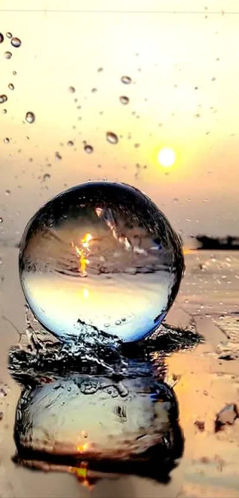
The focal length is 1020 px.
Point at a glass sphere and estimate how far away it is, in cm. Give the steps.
Location: (101, 263)
Opposite edges: (19, 256), (182, 270)
Size in the image = √((182 − 19)² + (270 − 256)²) = 164 px
Real size ≈ 8.0 cm
Distance from the camera = focal length × real size ÷ size in the image = 1020 × 8.0 ÷ 164 = 49.8 cm
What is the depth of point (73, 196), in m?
0.511
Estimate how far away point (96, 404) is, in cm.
42.2
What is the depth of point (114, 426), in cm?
39.7
